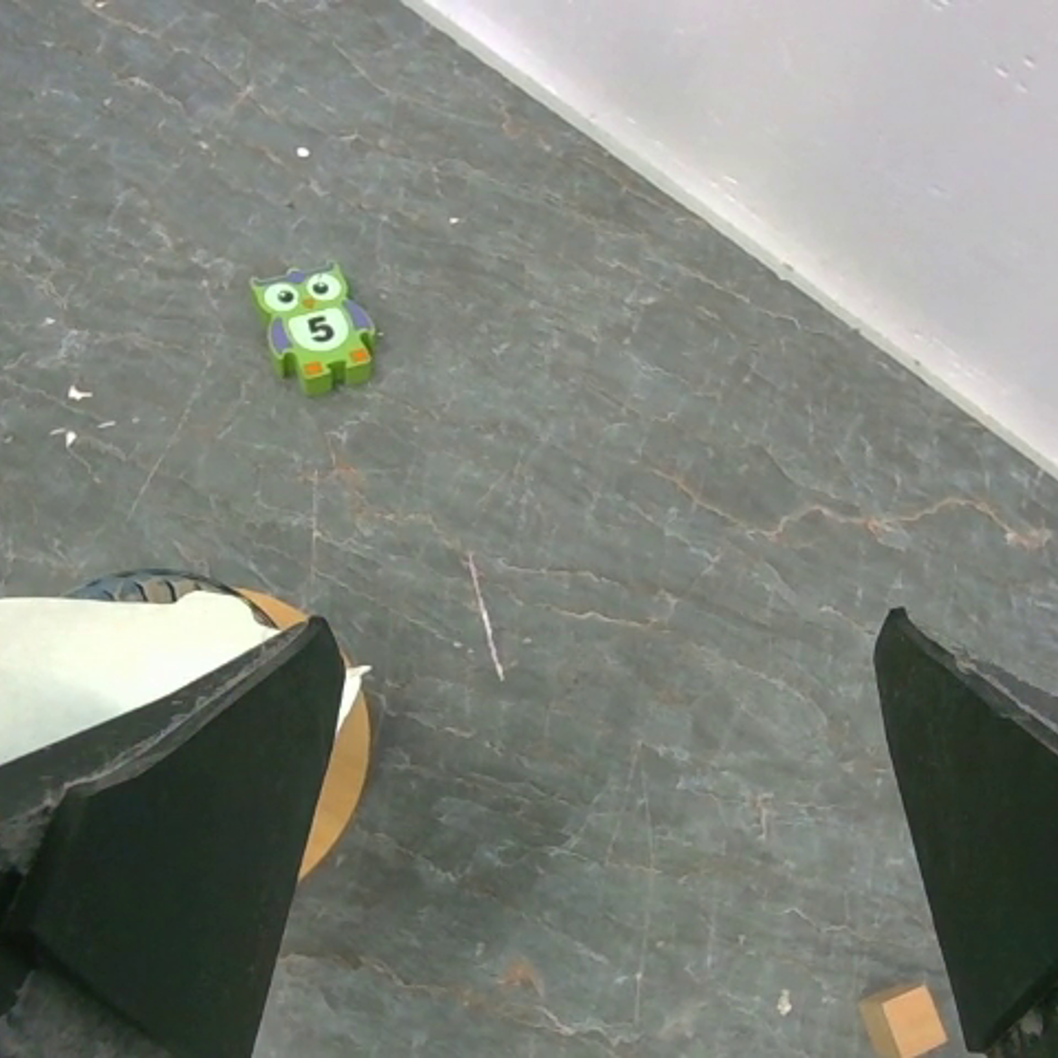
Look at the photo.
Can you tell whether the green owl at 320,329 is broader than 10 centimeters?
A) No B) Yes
A
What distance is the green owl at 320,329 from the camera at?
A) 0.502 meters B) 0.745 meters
A
